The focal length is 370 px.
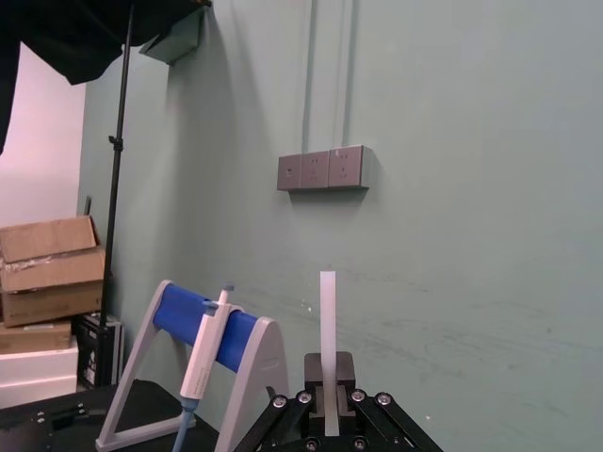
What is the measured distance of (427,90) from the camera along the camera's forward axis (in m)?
0.721

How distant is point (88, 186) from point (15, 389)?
4.151 ft

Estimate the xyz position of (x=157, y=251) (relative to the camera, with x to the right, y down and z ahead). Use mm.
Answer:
(-594, 80, 1490)

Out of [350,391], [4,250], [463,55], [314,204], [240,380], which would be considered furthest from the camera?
[4,250]

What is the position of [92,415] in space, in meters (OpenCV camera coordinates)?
(-0.266, 0.230, 0.459)

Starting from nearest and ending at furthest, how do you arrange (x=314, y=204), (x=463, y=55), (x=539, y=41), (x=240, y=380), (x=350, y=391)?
(x=350, y=391), (x=240, y=380), (x=539, y=41), (x=463, y=55), (x=314, y=204)

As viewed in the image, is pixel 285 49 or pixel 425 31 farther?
pixel 285 49

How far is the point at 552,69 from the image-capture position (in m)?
0.578

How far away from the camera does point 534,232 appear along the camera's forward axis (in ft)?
1.901

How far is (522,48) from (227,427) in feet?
2.354

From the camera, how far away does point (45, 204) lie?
2334 mm

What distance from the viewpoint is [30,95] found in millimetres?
2254

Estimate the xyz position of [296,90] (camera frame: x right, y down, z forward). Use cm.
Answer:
(-2.4, -37.4, 98.0)

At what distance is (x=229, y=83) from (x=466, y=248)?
924 mm

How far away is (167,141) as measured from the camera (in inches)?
58.86

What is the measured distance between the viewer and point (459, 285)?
0.655m

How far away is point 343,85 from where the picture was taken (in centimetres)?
86.9

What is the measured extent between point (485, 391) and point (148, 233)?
1.381 metres

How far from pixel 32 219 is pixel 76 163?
0.448m

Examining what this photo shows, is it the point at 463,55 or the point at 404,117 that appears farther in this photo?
the point at 404,117

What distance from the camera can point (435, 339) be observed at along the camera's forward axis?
0.677 meters

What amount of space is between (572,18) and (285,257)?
727 mm

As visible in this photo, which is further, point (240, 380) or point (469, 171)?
point (469, 171)
